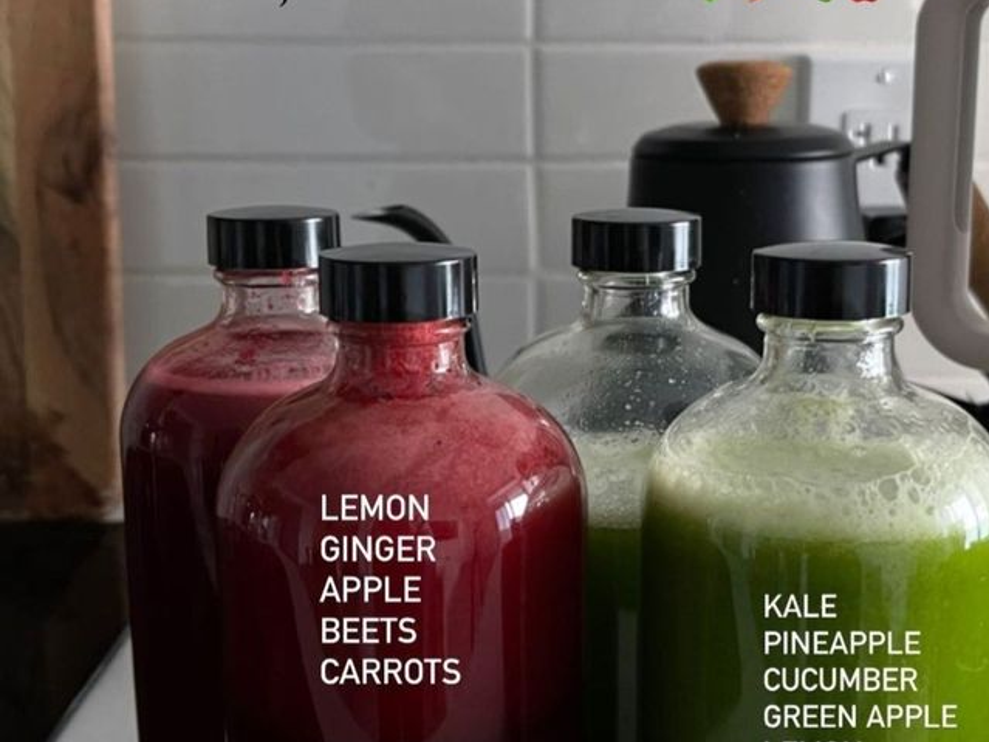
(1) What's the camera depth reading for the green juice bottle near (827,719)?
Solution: Maybe 0.456 m.
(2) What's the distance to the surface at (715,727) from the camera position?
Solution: It's roughly 0.469 m from the lens.
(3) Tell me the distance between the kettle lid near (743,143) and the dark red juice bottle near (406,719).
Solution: roughly 0.308 m
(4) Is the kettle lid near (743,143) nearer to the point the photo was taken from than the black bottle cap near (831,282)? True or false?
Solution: False
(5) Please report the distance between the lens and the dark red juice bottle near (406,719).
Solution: 0.457 m, roughly.
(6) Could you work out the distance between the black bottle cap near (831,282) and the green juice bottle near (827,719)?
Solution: Around 0.089 m.
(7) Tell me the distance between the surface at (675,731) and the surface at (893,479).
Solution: I'd say 0.074 m.
